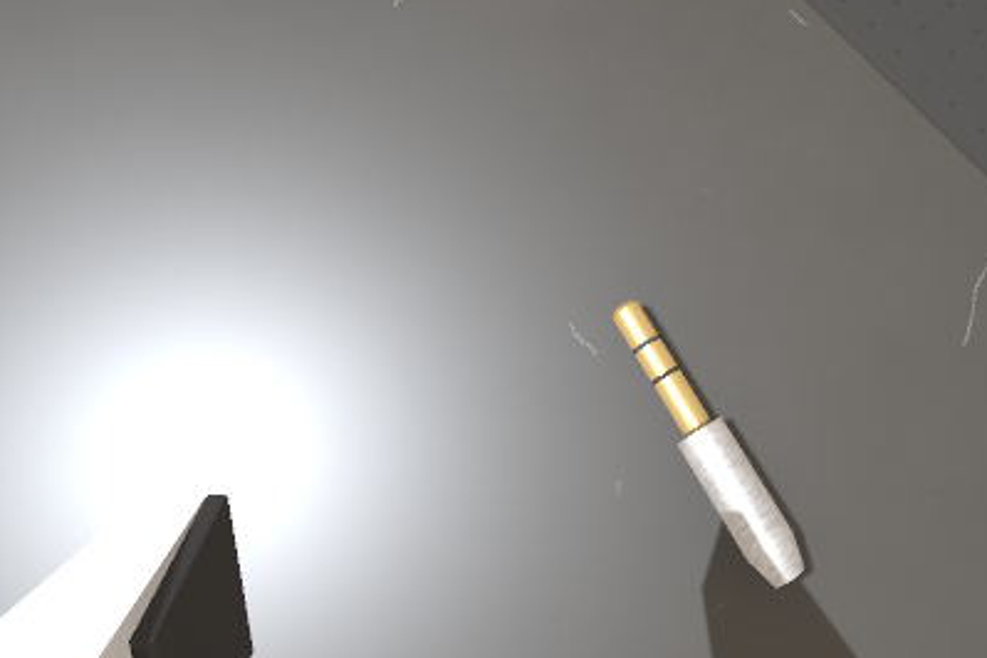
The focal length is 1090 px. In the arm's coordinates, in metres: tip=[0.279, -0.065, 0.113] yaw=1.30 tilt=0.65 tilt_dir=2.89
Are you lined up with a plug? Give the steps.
Plug: pixel (716, 458)
Going straight down, the gripper lands at: (672, 519)
Gap right in the picture ~ 0.008 m
Gap up in the picture ~ 0.012 m
Picture right, in the arm's axes = (cos(yaw), sin(yaw)) = (cos(1.30), sin(1.30)) = (0.267, 0.964)
Picture up, in the arm's axes = (-sin(yaw), cos(yaw)) = (-0.964, 0.267)
Move = gap right * picture right + gap up * picture up = 0.008 * (0.267, 0.964) + 0.012 * (-0.964, 0.267) = (-0.009, 0.011) m
Target = tip + move = (0.279, -0.065) + (-0.009, 0.011) = (0.270, -0.054) m
Distance to move = sqrt((-0.009)**2 + 0.011**2) = 0.014 m
Lined up (within 0.02 m)? 0.014 < 0.02, so yes
